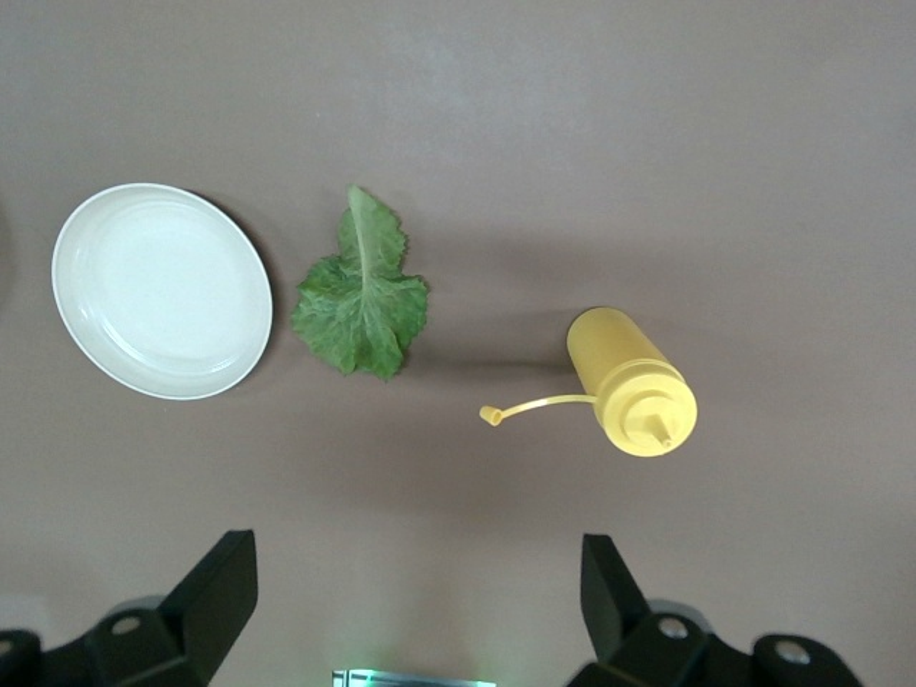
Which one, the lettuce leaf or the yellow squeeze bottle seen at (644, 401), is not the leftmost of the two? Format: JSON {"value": "the yellow squeeze bottle"}
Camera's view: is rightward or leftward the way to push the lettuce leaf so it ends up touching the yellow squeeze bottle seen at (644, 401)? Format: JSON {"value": "rightward"}
